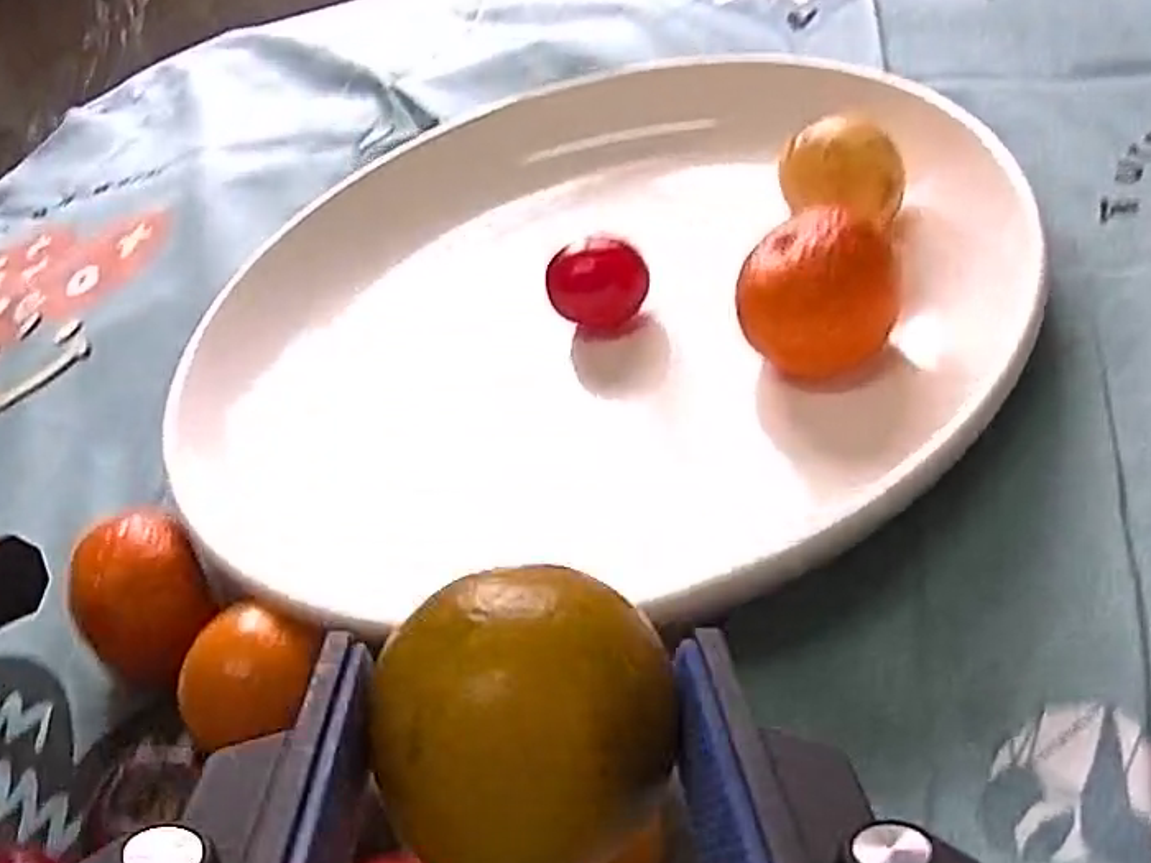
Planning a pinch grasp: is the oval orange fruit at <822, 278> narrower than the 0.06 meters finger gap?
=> yep
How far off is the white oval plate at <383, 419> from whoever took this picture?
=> 304 millimeters
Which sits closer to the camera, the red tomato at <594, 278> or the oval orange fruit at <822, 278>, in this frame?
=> the oval orange fruit
